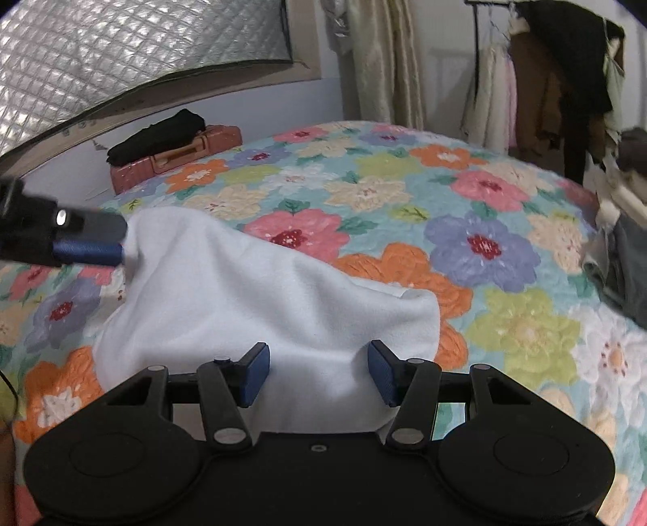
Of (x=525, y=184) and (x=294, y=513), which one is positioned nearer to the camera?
(x=294, y=513)

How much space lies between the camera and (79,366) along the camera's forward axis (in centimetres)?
22.9

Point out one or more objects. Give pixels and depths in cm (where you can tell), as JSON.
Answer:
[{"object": "reddish-brown case", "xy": [178, 156], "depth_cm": 71.5}, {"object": "white garment", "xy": [251, 300]}, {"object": "wide bed", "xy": [526, 332], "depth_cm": 21.7}, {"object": "dark folded cloth", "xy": [158, 136], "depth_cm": 71.6}]

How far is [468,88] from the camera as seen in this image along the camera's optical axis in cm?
103.0

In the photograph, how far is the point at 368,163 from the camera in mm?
560

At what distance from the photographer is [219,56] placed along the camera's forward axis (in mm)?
771

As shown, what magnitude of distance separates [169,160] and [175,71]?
0.337 meters

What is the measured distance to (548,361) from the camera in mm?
190

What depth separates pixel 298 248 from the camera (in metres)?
0.345

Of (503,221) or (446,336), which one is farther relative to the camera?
(503,221)

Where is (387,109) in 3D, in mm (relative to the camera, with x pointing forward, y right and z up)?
(1086, 307, 710)

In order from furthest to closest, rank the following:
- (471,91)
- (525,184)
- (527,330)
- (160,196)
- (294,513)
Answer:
(471,91) > (160,196) > (525,184) > (527,330) > (294,513)

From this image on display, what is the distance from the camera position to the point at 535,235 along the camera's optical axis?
32.1 centimetres

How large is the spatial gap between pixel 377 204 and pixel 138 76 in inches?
33.59

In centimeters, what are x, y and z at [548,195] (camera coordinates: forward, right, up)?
(40.5, 42.9, 15.1)

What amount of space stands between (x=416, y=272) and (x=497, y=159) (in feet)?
1.595

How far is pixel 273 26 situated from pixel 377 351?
1313 mm

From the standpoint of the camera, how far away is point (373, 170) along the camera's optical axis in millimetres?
529
